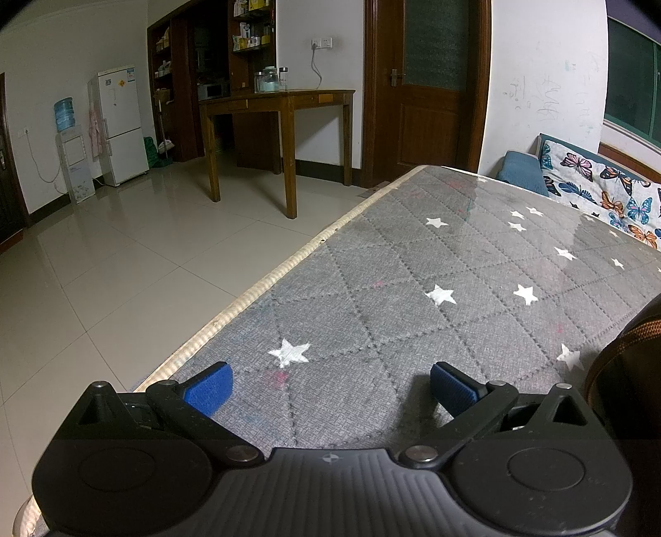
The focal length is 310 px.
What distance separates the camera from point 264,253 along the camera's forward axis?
58.78 inches

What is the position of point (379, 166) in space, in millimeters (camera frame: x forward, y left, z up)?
(2138, -354, 924)

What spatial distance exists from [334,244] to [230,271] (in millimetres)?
1209

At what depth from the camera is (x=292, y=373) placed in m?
0.155

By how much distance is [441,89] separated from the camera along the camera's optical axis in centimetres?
171.7

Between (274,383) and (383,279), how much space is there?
4.45 inches

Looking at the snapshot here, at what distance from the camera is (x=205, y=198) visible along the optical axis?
2.103m

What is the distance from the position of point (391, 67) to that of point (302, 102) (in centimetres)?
88.7

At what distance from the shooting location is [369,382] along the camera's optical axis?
0.496ft

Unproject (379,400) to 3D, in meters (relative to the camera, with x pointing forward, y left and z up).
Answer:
(0.142, -0.024, -0.054)

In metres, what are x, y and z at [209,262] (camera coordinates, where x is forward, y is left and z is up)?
(1.437, 0.609, 0.135)

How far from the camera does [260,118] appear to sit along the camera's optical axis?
7.571 feet

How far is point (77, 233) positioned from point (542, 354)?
278.3cm

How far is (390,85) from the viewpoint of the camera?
183.5 cm

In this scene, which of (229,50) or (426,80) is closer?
(426,80)

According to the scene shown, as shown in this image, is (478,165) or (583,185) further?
(478,165)

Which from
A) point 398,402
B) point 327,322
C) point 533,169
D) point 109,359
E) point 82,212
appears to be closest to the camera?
point 398,402

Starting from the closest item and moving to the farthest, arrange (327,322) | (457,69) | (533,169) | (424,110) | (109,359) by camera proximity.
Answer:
(327,322), (109,359), (533,169), (457,69), (424,110)

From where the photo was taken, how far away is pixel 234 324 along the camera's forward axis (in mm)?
185

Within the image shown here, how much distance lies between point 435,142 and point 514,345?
2.200 m

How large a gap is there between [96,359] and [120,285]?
1.625 ft

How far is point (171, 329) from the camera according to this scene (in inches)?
42.37

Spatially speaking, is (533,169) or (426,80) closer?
(533,169)
